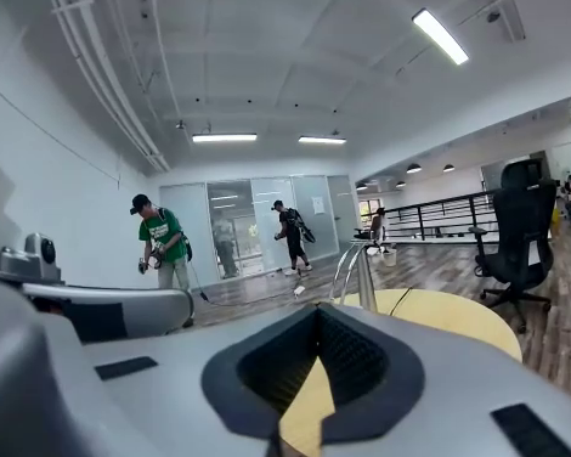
How much distance separates the camera from the surface at x=201, y=142 in m?
Answer:
4.36 metres
I'd like the distance from the camera to the surface at x=278, y=249. (Unit: m)
Answer:
4.81 metres
From where the camera is, is the surface at x=436, y=287 the more distant one compared to the surface at x=331, y=51? True or false?
Answer:
false
From where this photo was taken, how far away is the surface at x=158, y=190 in m?
Answer:
4.06 metres
Is the camera closer to the surface at x=357, y=46 than to the surface at x=286, y=148? True or false?
Answer:
true
dist the surface at x=331, y=51 to the surface at x=357, y=46 in m?
Answer:
0.47 metres
How far is the surface at x=158, y=190 located from the surface at x=278, y=249 in m?
Answer:
3.34 metres
